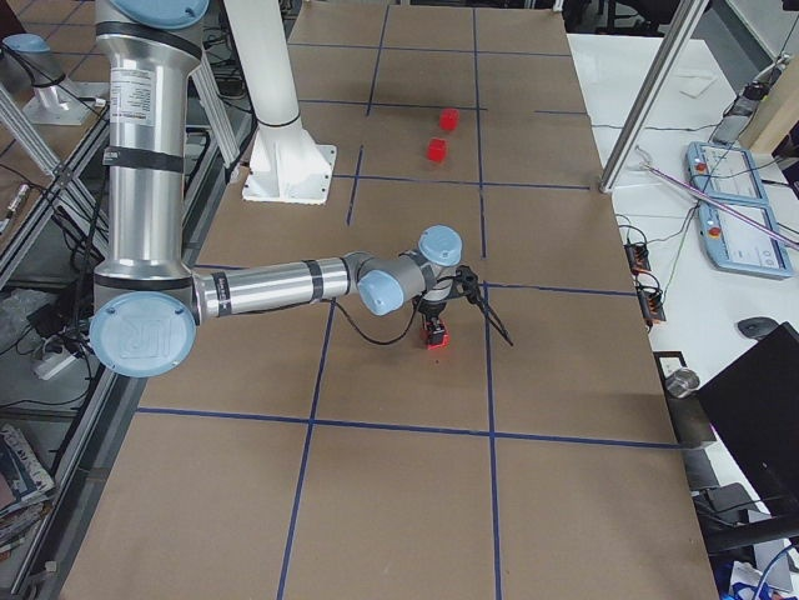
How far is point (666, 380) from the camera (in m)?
1.09
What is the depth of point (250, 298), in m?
0.79
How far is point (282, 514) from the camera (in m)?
0.92
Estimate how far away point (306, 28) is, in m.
2.05
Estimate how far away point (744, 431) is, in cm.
89.7
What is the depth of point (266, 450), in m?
0.98
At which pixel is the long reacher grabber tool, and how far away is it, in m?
(674, 180), 1.617 m
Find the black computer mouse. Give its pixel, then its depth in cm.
(757, 328), 125.8 cm
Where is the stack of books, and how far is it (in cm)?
(34, 491), 154.4 cm
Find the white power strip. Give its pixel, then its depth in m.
(54, 358), 1.876 m
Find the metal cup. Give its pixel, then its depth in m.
(681, 383), 1.085 m
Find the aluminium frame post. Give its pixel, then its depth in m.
(684, 19), 1.020 m
